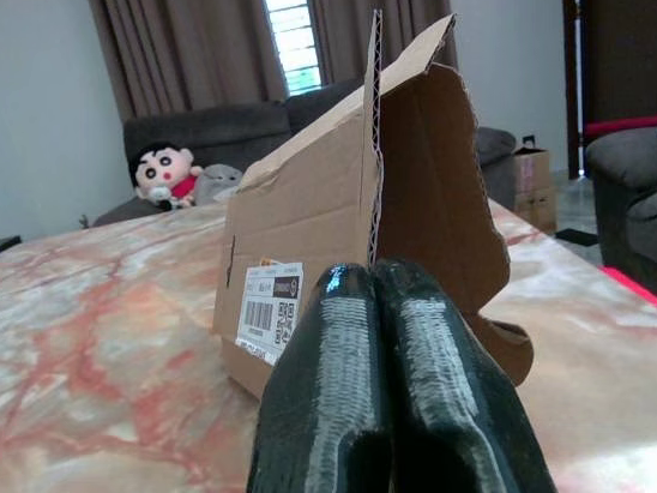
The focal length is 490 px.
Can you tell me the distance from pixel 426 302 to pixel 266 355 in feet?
0.586

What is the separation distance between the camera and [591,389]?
27.1 cm

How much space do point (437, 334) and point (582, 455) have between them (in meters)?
0.214

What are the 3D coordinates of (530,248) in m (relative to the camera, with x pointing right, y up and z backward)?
(0.195, -0.002, -0.468)

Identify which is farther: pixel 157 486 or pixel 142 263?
pixel 142 263

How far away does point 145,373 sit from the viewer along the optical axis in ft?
1.235

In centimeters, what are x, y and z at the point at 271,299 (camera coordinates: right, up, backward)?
(-2.9, -2.6, -24.4)

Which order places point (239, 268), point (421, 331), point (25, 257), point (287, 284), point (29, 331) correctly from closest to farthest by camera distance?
point (421, 331)
point (287, 284)
point (239, 268)
point (29, 331)
point (25, 257)

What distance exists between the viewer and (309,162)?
213mm

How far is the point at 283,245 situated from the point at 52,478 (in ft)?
0.660

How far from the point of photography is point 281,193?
251 millimetres

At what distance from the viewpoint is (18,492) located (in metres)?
0.280

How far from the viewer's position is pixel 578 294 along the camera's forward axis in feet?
1.211

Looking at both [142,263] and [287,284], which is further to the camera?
[142,263]

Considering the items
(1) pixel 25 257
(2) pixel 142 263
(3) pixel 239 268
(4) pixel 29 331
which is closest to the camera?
(3) pixel 239 268

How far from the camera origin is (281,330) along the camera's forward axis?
0.226 m

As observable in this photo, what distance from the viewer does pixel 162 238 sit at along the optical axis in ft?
2.516

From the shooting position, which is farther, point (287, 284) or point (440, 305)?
point (287, 284)

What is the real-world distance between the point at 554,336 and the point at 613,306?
58 millimetres

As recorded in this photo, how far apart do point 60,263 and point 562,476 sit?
746mm

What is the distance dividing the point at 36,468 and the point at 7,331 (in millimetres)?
282

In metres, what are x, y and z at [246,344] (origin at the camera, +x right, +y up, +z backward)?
(-0.046, -0.055, -0.275)

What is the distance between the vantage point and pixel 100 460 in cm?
29.2
